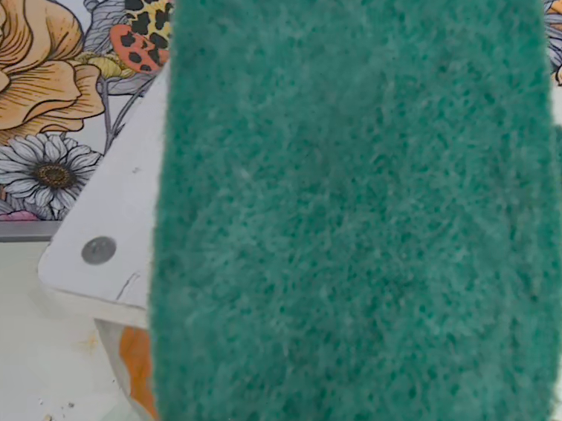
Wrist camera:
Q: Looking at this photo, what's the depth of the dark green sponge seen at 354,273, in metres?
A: The dark green sponge seen at 354,273 sits about 0.080 metres away.
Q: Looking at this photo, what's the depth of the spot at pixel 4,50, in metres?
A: The spot at pixel 4,50 sits about 0.513 metres away.
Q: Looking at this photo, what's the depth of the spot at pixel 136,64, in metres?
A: The spot at pixel 136,64 sits about 0.522 metres away.
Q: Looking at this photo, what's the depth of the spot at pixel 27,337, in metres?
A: The spot at pixel 27,337 sits about 0.578 metres away.
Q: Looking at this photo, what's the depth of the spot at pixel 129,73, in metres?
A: The spot at pixel 129,73 sits about 0.530 metres away.
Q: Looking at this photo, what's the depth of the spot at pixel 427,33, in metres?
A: The spot at pixel 427,33 sits about 0.086 metres away.
